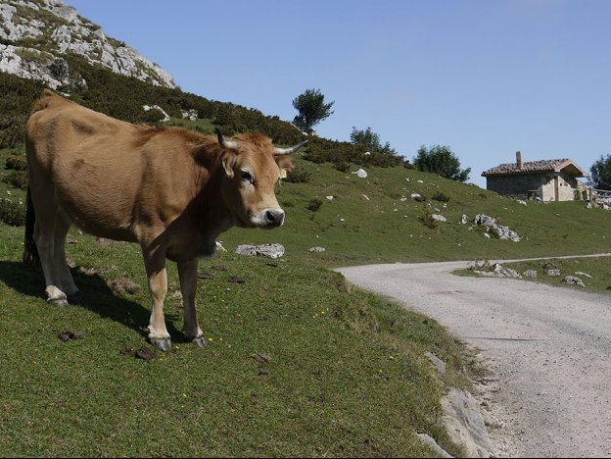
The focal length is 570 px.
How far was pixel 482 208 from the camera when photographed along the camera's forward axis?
52.9 m

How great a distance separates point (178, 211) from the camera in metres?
8.12

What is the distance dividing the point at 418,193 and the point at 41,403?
162ft

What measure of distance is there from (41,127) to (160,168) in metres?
2.65

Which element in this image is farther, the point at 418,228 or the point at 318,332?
the point at 418,228

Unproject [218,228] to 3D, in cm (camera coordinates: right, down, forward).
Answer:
(-123, -2, 805)

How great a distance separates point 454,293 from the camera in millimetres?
22946

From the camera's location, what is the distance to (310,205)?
4073cm

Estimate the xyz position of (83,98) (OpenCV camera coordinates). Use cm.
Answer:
(-1910, -1126, 4883)

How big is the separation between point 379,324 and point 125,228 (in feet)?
24.1

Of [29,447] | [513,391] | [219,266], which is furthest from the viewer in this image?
[219,266]

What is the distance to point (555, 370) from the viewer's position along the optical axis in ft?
39.8

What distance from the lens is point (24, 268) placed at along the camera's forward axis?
11139 millimetres

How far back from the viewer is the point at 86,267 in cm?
1198

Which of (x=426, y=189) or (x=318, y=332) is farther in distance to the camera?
(x=426, y=189)

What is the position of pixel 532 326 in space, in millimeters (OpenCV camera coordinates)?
(6687, 2847, 16990)

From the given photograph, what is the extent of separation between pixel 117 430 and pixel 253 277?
24.3ft

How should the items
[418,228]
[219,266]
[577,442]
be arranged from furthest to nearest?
[418,228] > [219,266] > [577,442]

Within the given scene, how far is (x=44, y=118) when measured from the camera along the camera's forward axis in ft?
31.3

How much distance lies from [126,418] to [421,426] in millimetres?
3629

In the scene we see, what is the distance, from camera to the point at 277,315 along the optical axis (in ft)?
36.7

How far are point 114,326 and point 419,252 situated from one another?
3072cm

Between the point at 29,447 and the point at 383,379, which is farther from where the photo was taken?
the point at 383,379
